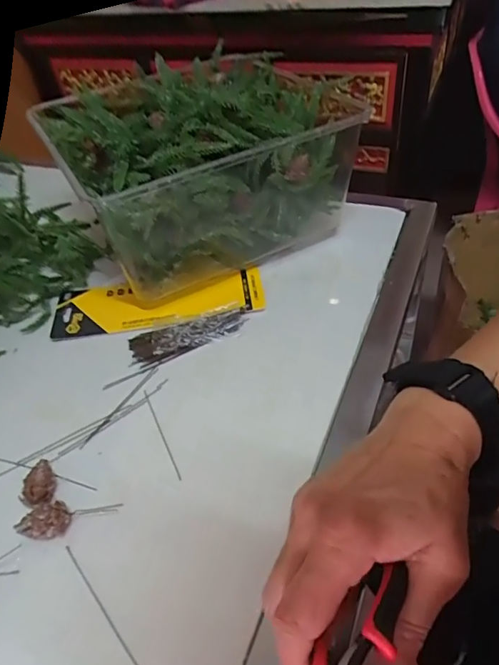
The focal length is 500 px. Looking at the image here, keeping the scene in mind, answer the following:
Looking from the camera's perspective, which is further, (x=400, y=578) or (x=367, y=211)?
(x=367, y=211)

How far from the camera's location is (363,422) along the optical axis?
410mm

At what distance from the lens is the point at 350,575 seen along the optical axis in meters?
0.219

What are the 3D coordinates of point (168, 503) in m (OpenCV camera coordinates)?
(-0.060, 0.125, 0.367)

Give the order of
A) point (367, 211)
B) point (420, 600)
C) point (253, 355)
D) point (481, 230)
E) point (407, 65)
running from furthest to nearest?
1. point (481, 230)
2. point (407, 65)
3. point (367, 211)
4. point (253, 355)
5. point (420, 600)

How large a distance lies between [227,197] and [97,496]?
0.953 feet

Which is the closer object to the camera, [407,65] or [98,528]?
[98,528]

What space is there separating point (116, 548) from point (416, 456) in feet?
0.714

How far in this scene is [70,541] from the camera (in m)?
0.351

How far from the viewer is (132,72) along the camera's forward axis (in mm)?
1081

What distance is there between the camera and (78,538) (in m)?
0.352

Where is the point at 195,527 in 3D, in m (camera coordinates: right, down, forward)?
(-0.038, 0.138, 0.354)

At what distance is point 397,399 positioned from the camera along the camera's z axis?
0.939 ft

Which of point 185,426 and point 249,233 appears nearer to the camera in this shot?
point 185,426

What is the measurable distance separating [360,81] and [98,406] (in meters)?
0.815

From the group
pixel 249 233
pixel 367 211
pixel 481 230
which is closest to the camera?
pixel 249 233

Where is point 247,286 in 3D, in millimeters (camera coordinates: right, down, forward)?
(-2, -50, 537)

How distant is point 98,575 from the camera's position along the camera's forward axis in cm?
33.3

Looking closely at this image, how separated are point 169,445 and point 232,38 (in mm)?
895

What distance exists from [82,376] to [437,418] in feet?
1.077

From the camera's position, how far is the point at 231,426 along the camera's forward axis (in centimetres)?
41.5

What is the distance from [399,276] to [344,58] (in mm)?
619

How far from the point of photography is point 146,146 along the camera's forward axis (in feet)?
1.728
